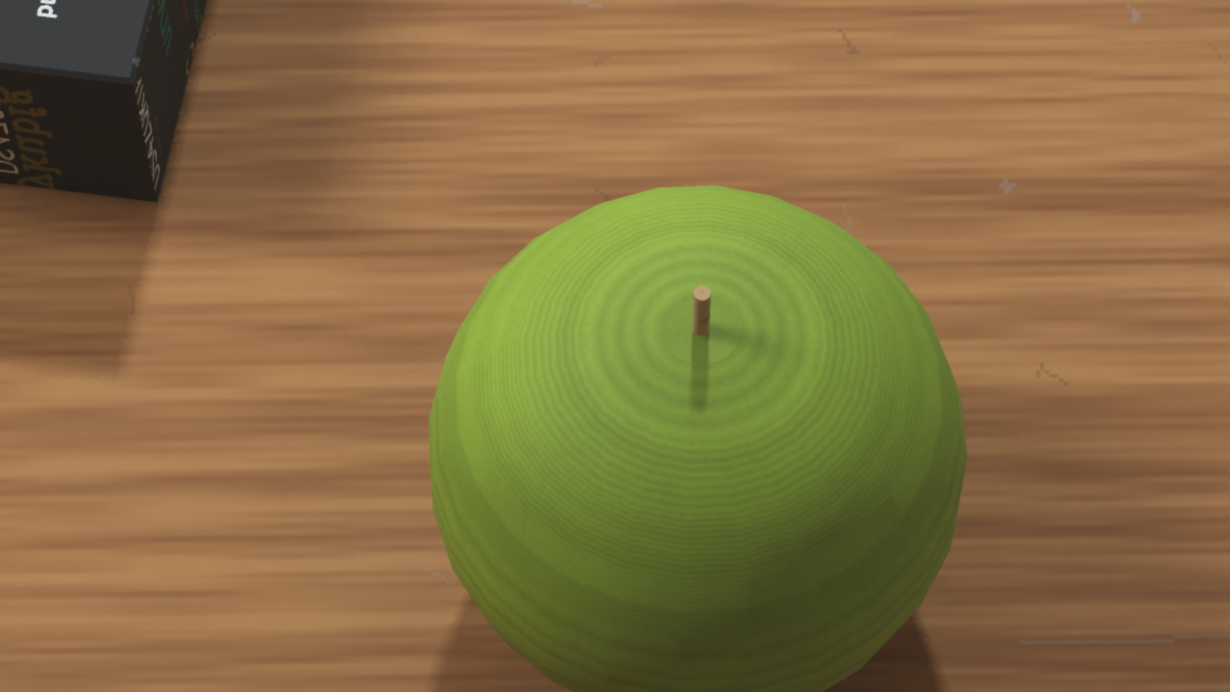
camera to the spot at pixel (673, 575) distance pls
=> 21.6 inches
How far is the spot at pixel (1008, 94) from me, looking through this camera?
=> 26.2 inches
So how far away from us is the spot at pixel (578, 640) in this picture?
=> 22.1 inches
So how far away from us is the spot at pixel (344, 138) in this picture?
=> 26.1 inches
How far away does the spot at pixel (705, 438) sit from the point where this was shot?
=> 21.5 inches
